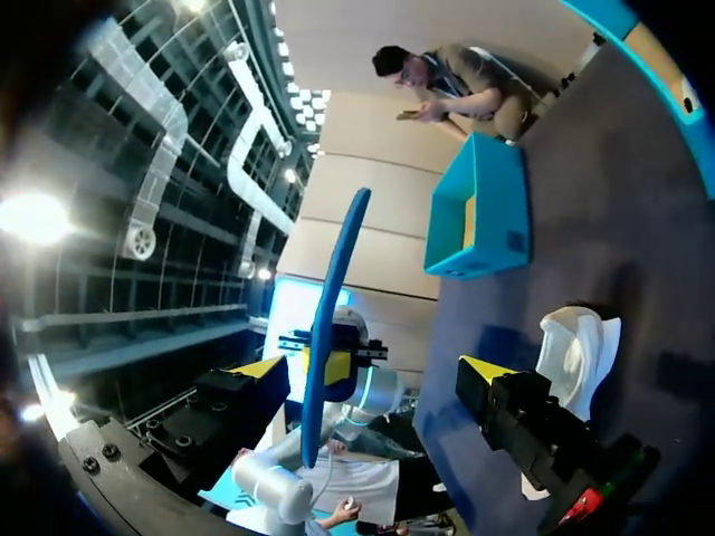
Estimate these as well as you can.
Query: Assess if the spot at x=408, y=327 is at a larger distance from the camera than the spot at x=269, y=105.
A. No
B. Yes
Result: A. No
Query: Can you measure the spot at x=408, y=327 to the spot at x=535, y=363?
A. 0.89 meters
B. 1.78 meters
C. 0.45 meters
D. 0.22 meters
Result: B. 1.78 meters
Query: Tell me which of the spot at x=571, y=222 and the spot at x=264, y=106 is more distant from the lens.
A. the spot at x=264, y=106
B. the spot at x=571, y=222
Result: A. the spot at x=264, y=106
Query: Taking depth into account, what's the distance between the spot at x=571, y=222 and the spot at x=315, y=300?
A. 3.39 meters
B. 1.82 meters
Result: B. 1.82 meters
Query: How much distance separates the camera from the spot at x=315, y=300?
A. 1.89 meters
B. 0.62 meters
C. 1.09 meters
Result: A. 1.89 meters
Query: Of the spot at x=535, y=363 and the spot at x=459, y=202, which has the smaller depth?
A. the spot at x=535, y=363
B. the spot at x=459, y=202
Result: A. the spot at x=535, y=363
